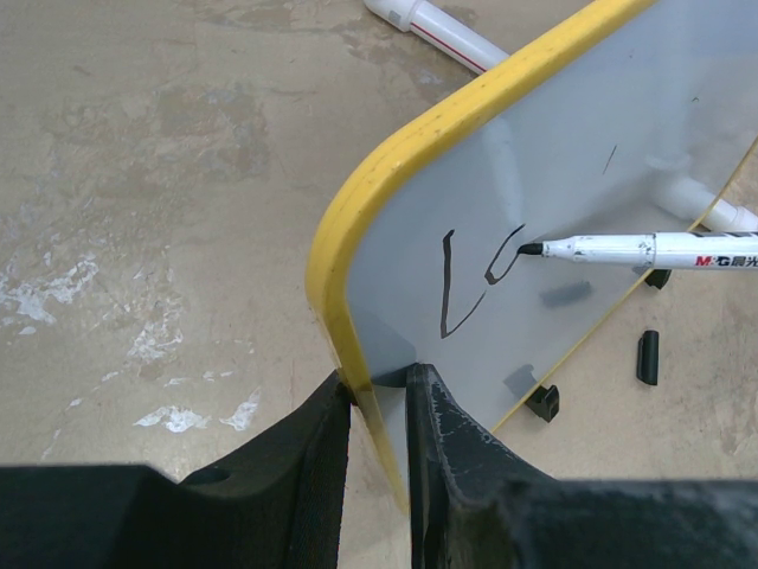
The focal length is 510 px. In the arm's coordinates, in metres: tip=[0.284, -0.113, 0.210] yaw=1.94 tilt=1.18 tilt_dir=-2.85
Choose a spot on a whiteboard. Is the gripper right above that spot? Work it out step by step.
Whiteboard: pixel (673, 89)
Going straight down, the gripper lands at: (386, 372)
Error right in the image ~ 0.077 m
Error up in the image ~ 0.081 m
Image right, in the arm's axes = (cos(yaw), sin(yaw)) = (cos(1.94), sin(1.94)) = (-0.361, 0.933)
Image up, in the arm's axes = (-sin(yaw), cos(yaw)) = (-0.933, -0.361)
Move = error right * image right + error up * image up = 0.077 * (-0.361, 0.933) + 0.081 * (-0.933, -0.361) = (-0.103, 0.043) m
Goal = tip + move = (0.284, -0.113) + (-0.103, 0.043) = (0.181, -0.070) m
Distance to move = sqrt((-0.103)**2 + 0.043**2) = 0.112 m
Lined up (within 0.02 m)? 0.112 >= 0.02, so no
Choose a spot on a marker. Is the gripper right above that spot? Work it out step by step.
Marker: pixel (746, 249)
Going straight down, the gripper lands at: (386, 372)
Error right in the image ~ 0.083 m
Error up in the image ~ 0.026 m
Image right, in the arm's axes = (cos(yaw), sin(yaw)) = (cos(1.94), sin(1.94)) = (-0.361, 0.933)
Image up, in the arm's axes = (-sin(yaw), cos(yaw)) = (-0.933, -0.361)
Move = error right * image right + error up * image up = 0.083 * (-0.361, 0.933) + 0.026 * (-0.933, -0.361) = (-0.054, 0.068) m
Goal = tip + move = (0.284, -0.113) + (-0.054, 0.068) = (0.230, -0.045) m
Distance to move = sqrt((-0.054)**2 + 0.068**2) = 0.087 m
Lined up (within 0.02 m)? 0.087 >= 0.02, so no
